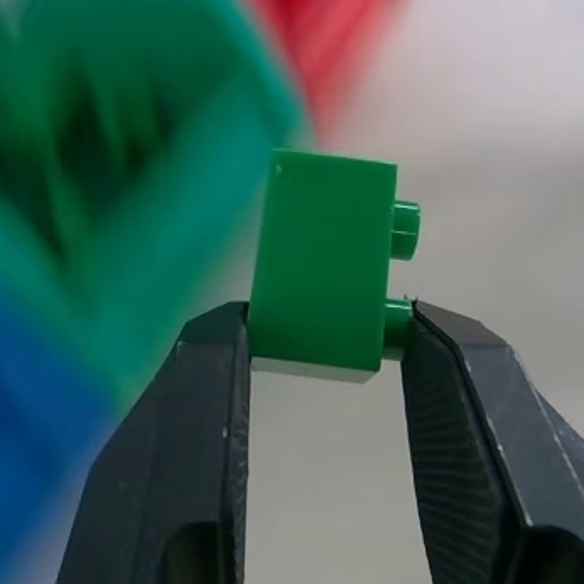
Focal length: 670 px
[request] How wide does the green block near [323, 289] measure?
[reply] About 18 mm.
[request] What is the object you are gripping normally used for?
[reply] It is a toy brick, normally used for snapping together with others to build things.
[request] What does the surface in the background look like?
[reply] It is a plain, pale grey or whitish surface, out of focus.
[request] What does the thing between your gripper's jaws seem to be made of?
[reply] It seems to be made of smooth, shiny plastic.
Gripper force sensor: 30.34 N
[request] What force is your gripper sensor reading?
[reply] 30.34 N
